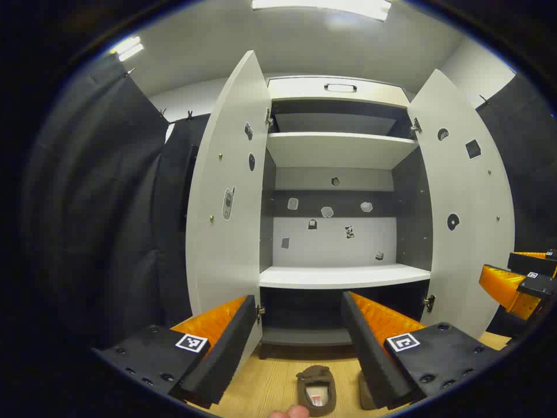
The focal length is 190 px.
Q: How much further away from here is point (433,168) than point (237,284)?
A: approx. 5.4 cm
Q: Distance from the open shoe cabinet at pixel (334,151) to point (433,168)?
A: approx. 33.9 cm
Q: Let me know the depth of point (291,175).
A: approx. 76.5 cm
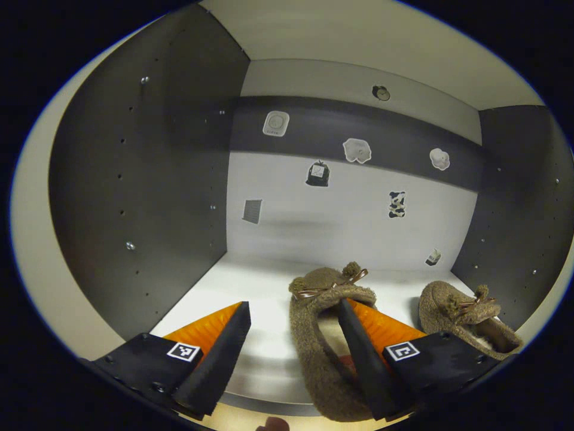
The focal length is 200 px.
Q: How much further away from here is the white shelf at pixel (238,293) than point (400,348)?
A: approx. 19.6 cm
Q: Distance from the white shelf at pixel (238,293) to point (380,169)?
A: approx. 31.8 cm
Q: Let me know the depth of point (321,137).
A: approx. 28.4 cm
